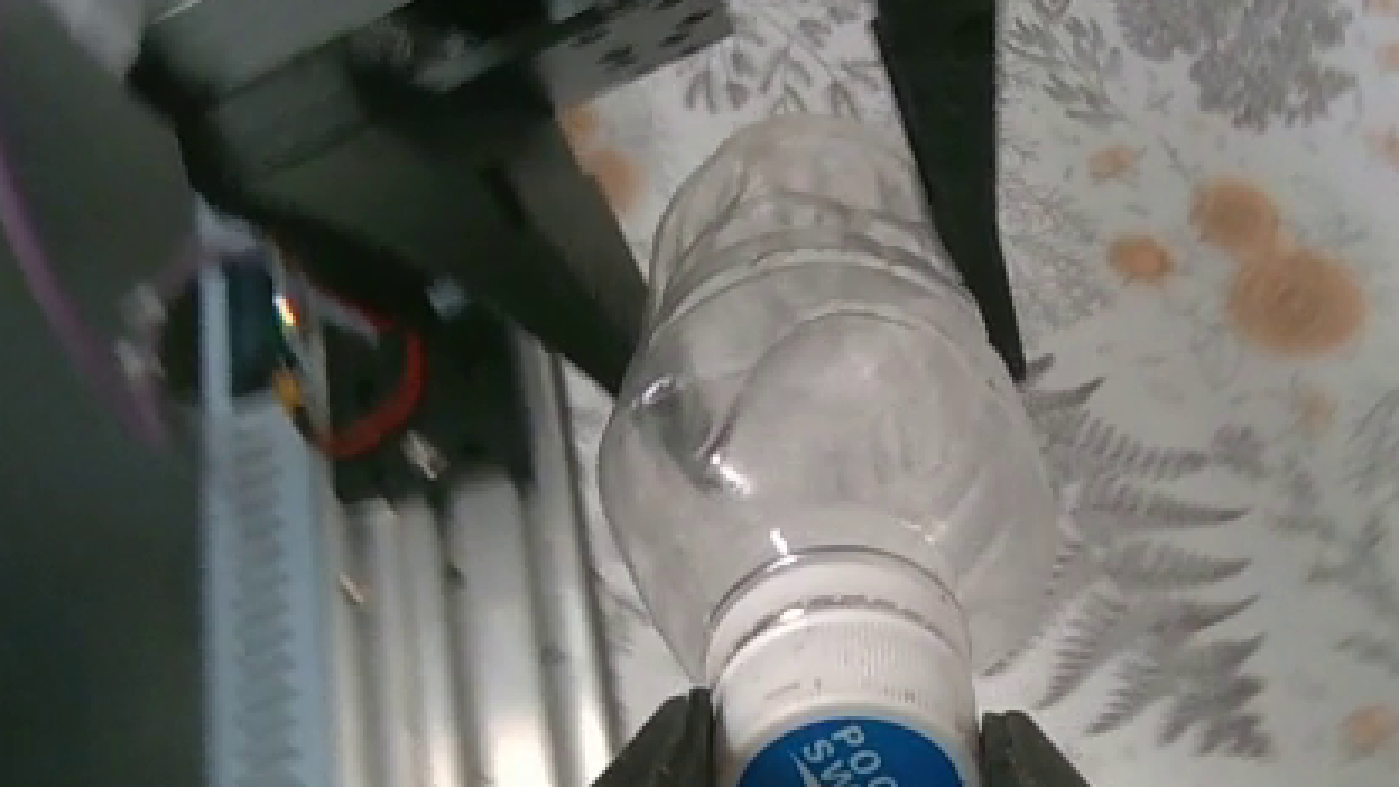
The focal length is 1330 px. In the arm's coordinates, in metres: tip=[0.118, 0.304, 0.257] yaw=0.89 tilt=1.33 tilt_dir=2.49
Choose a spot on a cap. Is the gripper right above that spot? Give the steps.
Cap: at (842, 771)
Where the gripper would land: (855, 733)
Offset right in the image ~ 0.000 m
Offset up in the image ~ -0.008 m
Image right, in the arm's axes = (cos(yaw), sin(yaw)) = (cos(0.89), sin(0.89)) = (0.629, 0.777)
Image up, in the arm's axes = (-sin(yaw), cos(yaw)) = (-0.777, 0.629)
Move = offset right * image right + offset up * image up = 0.000 * (0.629, 0.777) + (-0.008) * (-0.777, 0.629) = (0.006, -0.005) m
New position = tip + move = (0.118, 0.304) + (0.006, -0.005) = (0.124, 0.299) m
Distance to move = sqrt(0.006**2 + (-0.005)**2) = 0.008 m
Lined up (within 0.02 m)? 0.008 < 0.02, so yes
